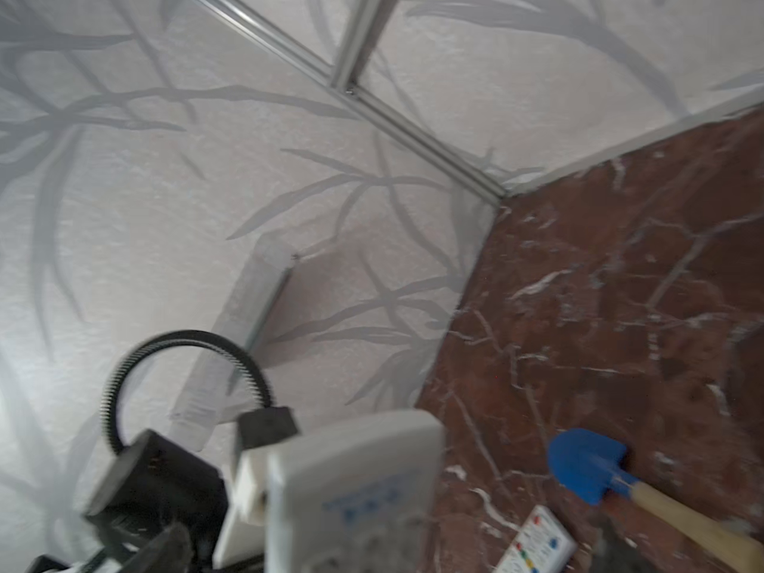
Q: Were both items moved onto the same ray from the camera without changing their distances, which would be the occluded one, the white remote control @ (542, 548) or the pale wooden handle?
A: The white remote control
Q: If this shot were displayed mirrored, like a selfie preview, is the blue toy shovel on the right or left of the pale wooden handle?
A: Right
Q: If the blue toy shovel is ranked as more distant from the camera than the pale wooden handle, is that ranking correct or wrong?
A: Correct
Q: If I put my fingers on the left side of the pale wooden handle, from the camera's view, are they between the pale wooden handle and the white remote control?
A: Yes
Q: On which side of the white remote control, left or right as the camera sees it, should a brace go so it doesn't tip when the gripper pulls it sideways?
A: Left
Q: Does moving the blue toy shovel to the image centre require increasing its x-coordinate?
A: No
